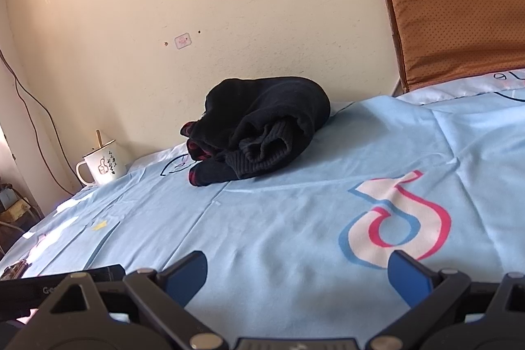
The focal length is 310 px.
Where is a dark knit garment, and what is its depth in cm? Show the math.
Pixel: (254, 126)
Edges: (187, 137), (329, 112)
Apparent span = sqrt((329 - 187)^2 + (137 - 112)^2) = 144 px
Real span ≈ 17.3 cm
Distance from the camera = focal length * real span / apparent span = 310 * 17.3 / 144 = 37.2 cm
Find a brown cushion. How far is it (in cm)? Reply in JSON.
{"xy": [472, 8], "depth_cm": 34.9}
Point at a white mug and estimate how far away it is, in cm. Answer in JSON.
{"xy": [106, 163], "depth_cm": 56.3}
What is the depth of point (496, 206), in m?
0.163
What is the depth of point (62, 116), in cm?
62.6
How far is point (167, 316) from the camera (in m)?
0.065
